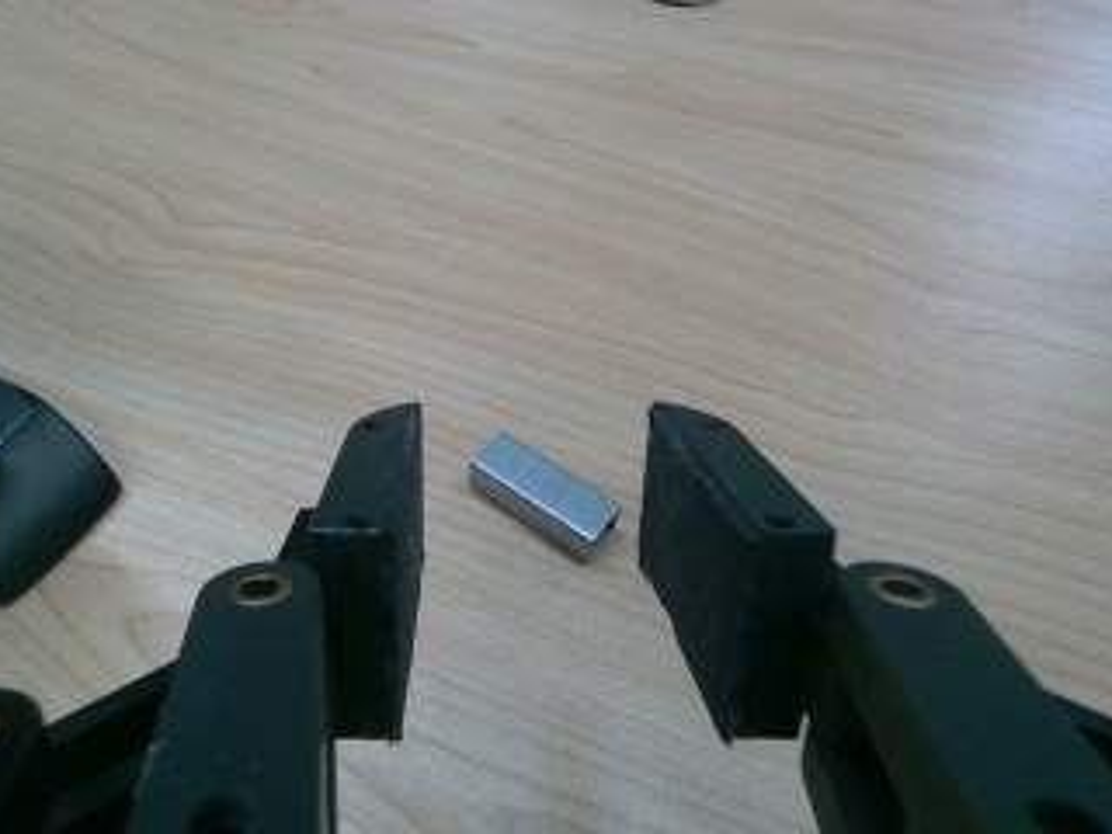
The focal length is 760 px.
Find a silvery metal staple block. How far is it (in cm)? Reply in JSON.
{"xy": [543, 491], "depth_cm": 17.4}
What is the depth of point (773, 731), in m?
0.077
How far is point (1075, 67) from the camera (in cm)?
32.3
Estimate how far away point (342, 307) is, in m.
0.227
